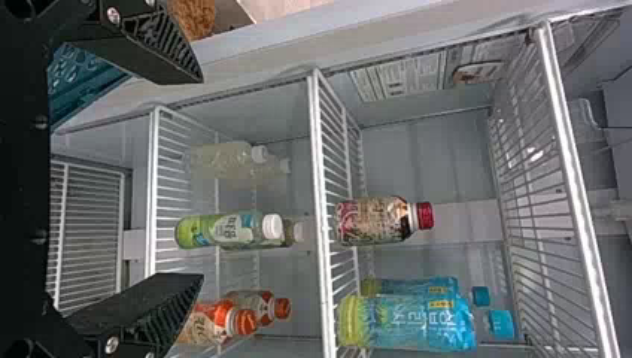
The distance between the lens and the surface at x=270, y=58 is 44.0 centimeters.
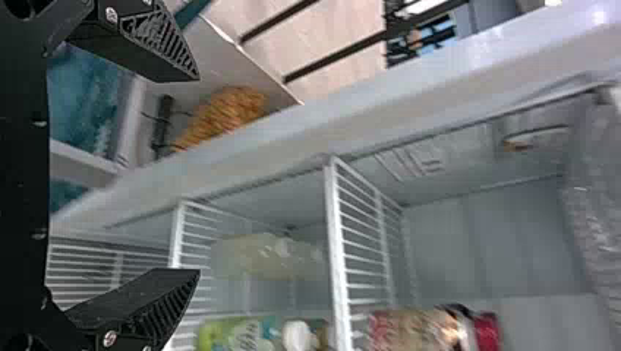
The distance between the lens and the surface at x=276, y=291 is 70.1 centimeters.
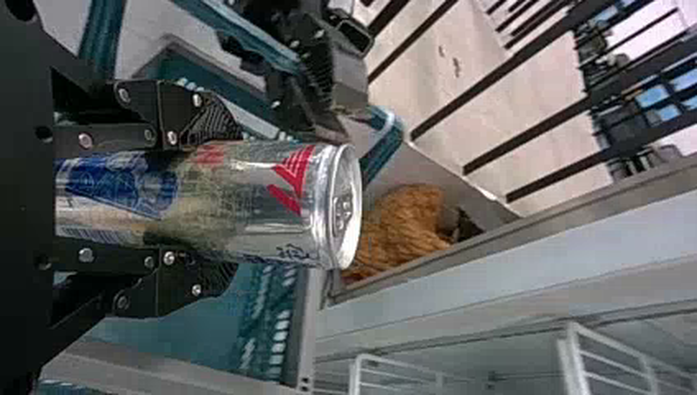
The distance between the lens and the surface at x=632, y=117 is 413.1 centimeters.
